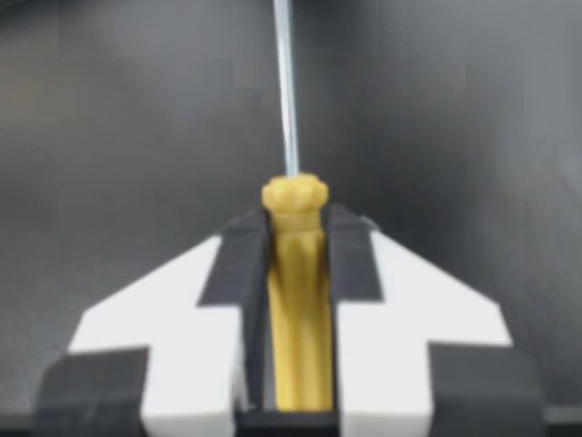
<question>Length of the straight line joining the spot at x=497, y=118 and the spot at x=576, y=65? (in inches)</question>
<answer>2.1</answer>
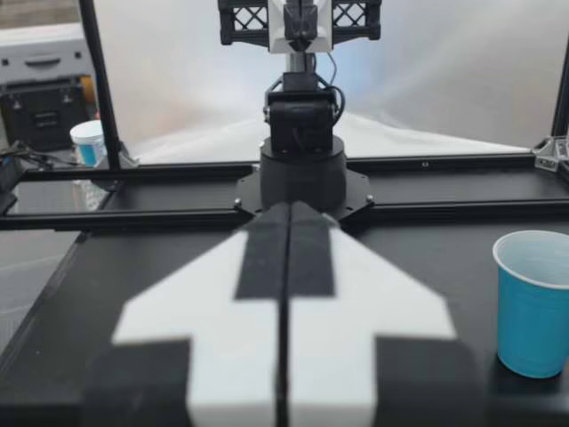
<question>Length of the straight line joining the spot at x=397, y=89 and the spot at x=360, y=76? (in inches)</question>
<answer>2.7</answer>
